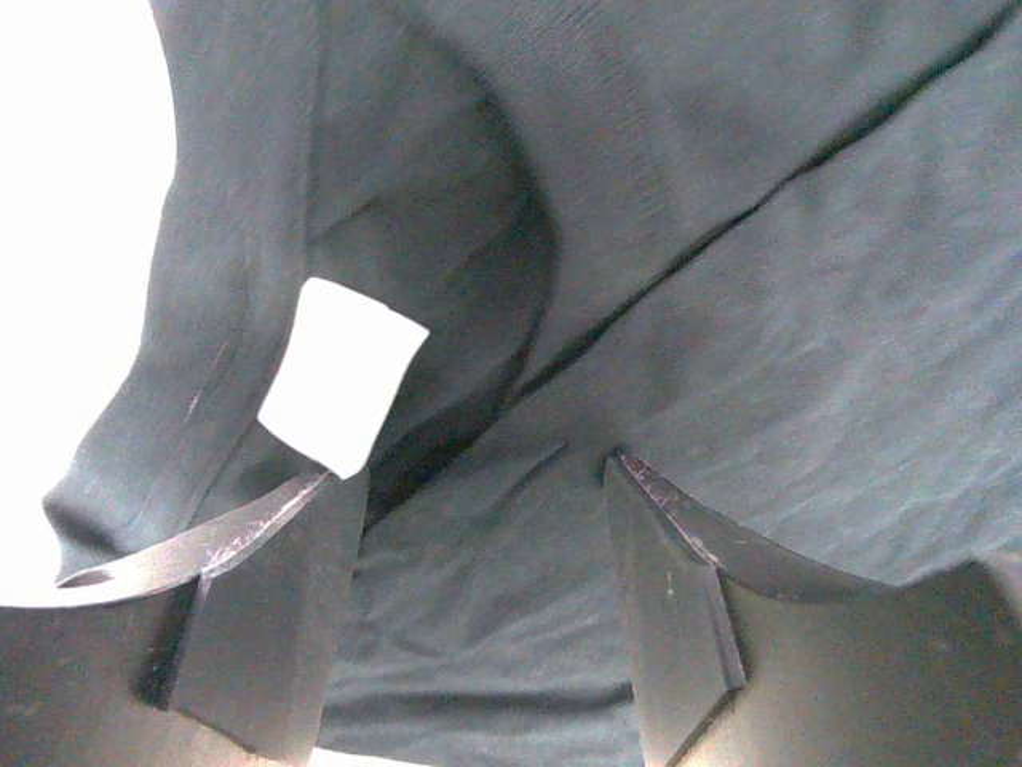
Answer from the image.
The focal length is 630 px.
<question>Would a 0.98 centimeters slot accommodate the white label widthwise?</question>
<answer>No</answer>
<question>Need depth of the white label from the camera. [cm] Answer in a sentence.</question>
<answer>From the look of it, the white label is 13.0 centimeters from the camera.</answer>
